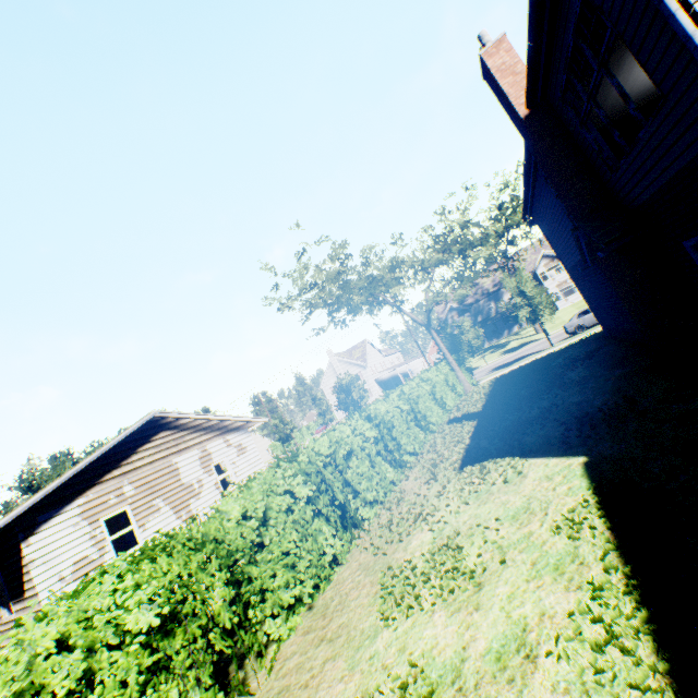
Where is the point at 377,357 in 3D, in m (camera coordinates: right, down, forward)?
(5.69, 1.61, 68.75)

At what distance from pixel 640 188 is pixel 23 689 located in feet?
35.5

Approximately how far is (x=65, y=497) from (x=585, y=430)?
15.7 m

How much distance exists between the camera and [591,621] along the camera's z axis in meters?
3.28

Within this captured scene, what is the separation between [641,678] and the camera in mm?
2656

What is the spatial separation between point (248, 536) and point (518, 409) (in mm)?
9492

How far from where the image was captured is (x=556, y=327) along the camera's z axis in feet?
135

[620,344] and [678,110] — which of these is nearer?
[678,110]

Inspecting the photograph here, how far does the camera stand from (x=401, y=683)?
3.67 meters

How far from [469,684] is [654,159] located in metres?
7.41

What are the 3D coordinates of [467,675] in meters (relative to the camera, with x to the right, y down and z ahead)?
(1.16, 3.21, 3.43)

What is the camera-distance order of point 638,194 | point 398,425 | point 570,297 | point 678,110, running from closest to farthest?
point 678,110, point 638,194, point 398,425, point 570,297

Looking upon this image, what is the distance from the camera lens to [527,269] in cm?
5328

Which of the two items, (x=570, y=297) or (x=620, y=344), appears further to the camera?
(x=570, y=297)

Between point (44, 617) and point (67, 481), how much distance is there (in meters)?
9.52

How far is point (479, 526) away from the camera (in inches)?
234

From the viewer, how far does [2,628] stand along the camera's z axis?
11.8 meters

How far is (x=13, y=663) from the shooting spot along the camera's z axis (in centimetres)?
379

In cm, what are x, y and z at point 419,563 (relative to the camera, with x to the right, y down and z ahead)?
(116, 355, 578)

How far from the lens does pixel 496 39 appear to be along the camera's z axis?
320 inches

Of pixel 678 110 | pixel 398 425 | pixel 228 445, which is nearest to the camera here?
pixel 678 110

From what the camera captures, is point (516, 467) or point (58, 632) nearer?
point (58, 632)

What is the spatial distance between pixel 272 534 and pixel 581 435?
6.52m
